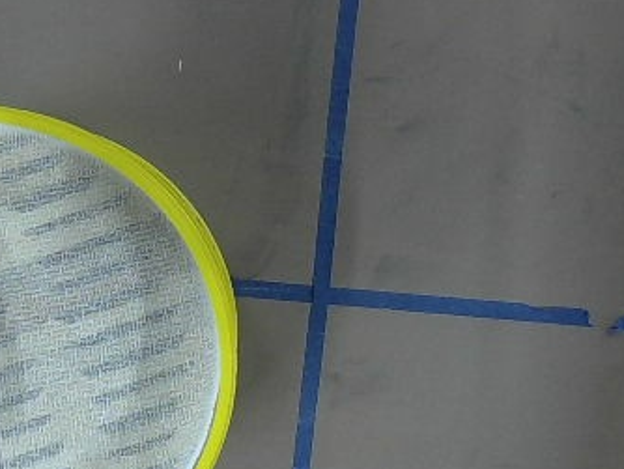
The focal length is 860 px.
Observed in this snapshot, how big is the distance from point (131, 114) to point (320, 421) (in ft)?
0.663

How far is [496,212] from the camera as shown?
495 mm

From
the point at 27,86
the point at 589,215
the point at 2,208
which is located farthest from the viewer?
the point at 589,215

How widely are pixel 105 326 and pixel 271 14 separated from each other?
0.645 ft

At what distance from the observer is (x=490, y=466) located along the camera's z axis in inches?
19.75

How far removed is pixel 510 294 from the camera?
19.60 inches

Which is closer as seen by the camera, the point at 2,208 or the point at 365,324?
the point at 2,208

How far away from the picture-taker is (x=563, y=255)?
1.639ft

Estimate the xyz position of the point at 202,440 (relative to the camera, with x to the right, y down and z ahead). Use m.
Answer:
(-0.049, 0.093, 0.383)

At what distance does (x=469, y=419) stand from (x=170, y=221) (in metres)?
0.221

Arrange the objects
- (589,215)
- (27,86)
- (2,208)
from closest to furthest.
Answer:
(2,208)
(27,86)
(589,215)

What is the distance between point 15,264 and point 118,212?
5.4 cm

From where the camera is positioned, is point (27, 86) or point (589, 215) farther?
point (589, 215)

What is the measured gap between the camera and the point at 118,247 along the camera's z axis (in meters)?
0.391

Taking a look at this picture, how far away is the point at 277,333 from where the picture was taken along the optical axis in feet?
1.596

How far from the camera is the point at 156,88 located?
0.474 metres

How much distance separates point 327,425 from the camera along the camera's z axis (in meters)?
0.492

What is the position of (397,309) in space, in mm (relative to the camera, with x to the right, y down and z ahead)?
(48, 43, 492)

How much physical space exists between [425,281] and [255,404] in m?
0.119

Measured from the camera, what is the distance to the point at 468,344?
497 millimetres

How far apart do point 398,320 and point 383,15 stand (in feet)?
0.548

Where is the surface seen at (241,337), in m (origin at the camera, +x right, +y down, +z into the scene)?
(-0.040, 0.058, 0.485)

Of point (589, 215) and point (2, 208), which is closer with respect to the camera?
point (2, 208)
